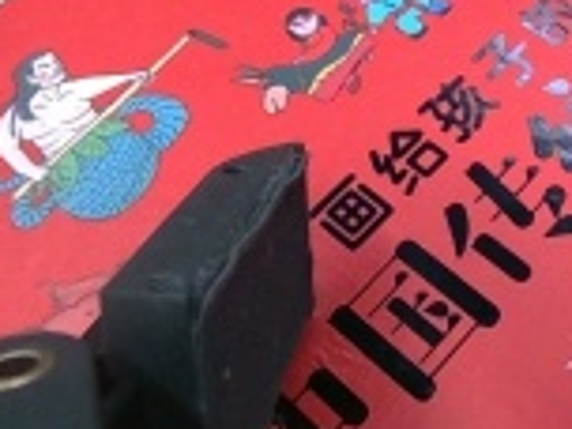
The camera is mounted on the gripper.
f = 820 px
The camera's distance to the red cover at x=479, y=13 comes out to 125 mm.
Between point x=363, y=329 and point x=208, y=54, the more distant from the lens is point x=208, y=54.
Relative to the camera, point x=498, y=280 is deeper than point x=35, y=363 by 37 mm.
